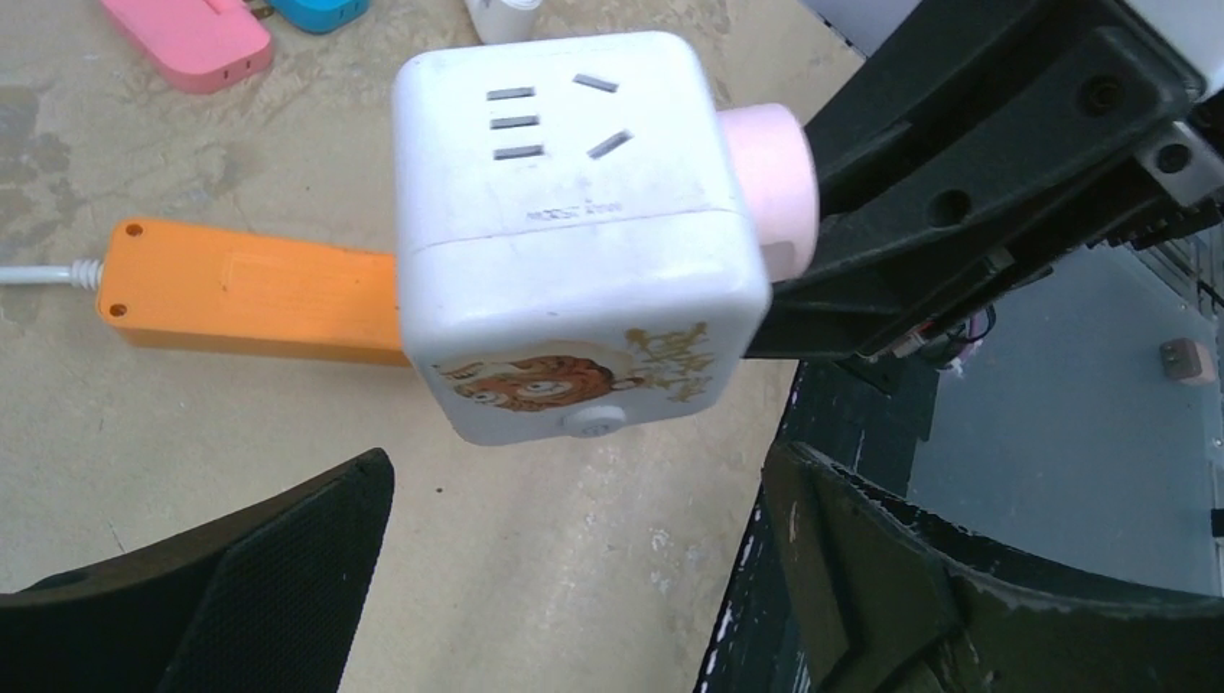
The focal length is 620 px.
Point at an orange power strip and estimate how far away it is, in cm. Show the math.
Pixel: (210, 289)
Opposite edges: (251, 354), (259, 236)
Apparent size = sqrt((259 - 251)^2 + (354 - 236)^2) = 118 px
Actual size ≈ 5.4 cm
Depth = focal length * actual size / apparent size = 620 * 5.4 / 118 = 28.4 cm
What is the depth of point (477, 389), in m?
0.100
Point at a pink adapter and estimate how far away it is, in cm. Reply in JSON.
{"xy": [201, 36], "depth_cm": 31.1}
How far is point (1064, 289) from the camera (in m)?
0.636
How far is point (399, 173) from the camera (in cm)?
9.7
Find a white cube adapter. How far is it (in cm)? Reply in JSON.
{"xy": [583, 277], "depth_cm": 8.8}
